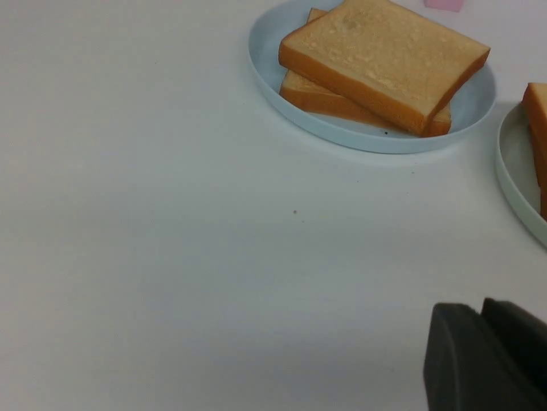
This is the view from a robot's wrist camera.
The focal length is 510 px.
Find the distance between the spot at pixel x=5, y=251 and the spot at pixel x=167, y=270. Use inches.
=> ~3.2 inches
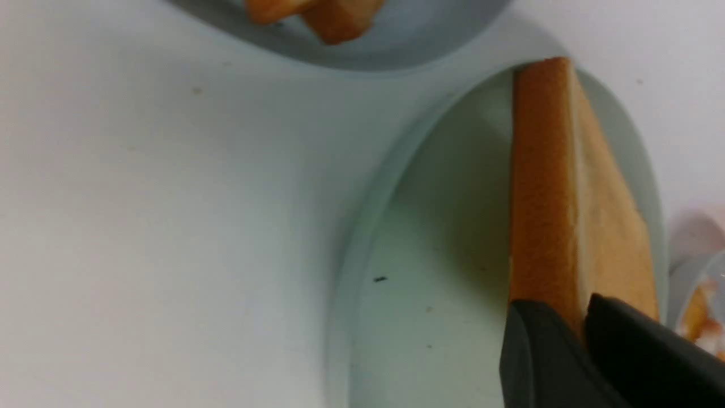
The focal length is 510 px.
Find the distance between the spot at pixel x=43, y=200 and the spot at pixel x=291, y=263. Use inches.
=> ~2.4 inches
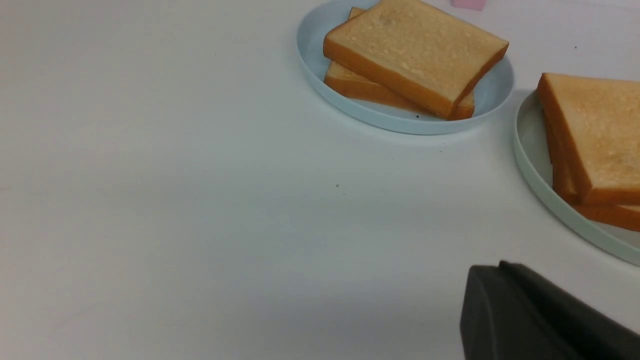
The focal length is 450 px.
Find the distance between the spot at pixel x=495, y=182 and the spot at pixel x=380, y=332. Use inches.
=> ~5.9 inches
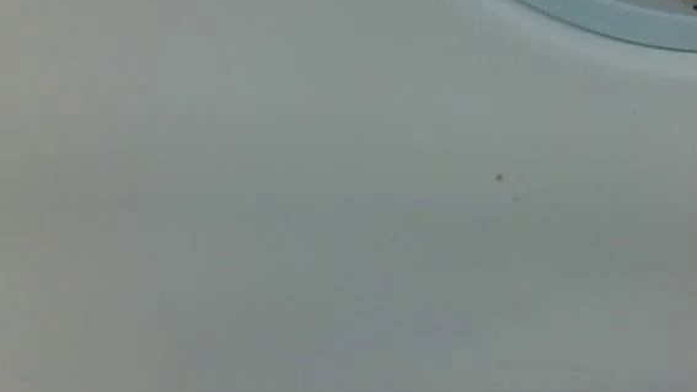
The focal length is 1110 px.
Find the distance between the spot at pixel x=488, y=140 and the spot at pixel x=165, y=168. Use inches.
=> ~3.4 inches
